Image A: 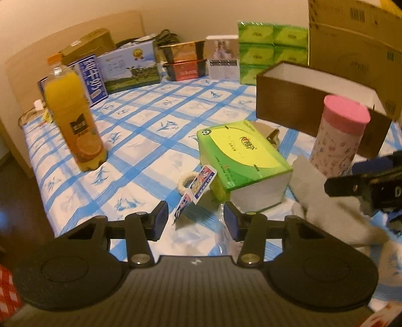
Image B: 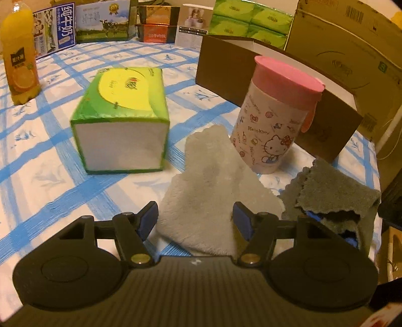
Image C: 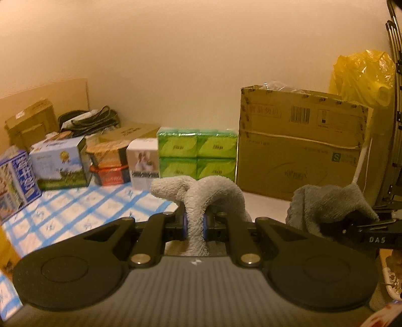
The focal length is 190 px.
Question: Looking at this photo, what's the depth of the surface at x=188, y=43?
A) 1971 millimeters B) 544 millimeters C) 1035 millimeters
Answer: C) 1035 millimeters

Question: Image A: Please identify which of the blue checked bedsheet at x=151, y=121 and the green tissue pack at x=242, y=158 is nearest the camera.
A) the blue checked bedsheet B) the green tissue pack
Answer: B) the green tissue pack

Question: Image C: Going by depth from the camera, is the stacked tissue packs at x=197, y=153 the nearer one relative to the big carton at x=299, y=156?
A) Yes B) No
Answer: B) No

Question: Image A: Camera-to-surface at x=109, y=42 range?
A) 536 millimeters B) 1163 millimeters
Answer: B) 1163 millimeters

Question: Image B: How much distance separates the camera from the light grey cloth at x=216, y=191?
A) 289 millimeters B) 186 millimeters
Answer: B) 186 millimeters

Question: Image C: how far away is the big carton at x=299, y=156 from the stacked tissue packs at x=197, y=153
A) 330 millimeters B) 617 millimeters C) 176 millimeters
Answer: A) 330 millimeters

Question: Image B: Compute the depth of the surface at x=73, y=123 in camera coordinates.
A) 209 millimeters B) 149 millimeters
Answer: B) 149 millimeters

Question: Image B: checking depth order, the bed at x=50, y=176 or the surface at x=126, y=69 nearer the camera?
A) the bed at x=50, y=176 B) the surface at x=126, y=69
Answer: A) the bed at x=50, y=176

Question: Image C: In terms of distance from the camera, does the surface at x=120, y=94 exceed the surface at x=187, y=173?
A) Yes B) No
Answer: A) Yes

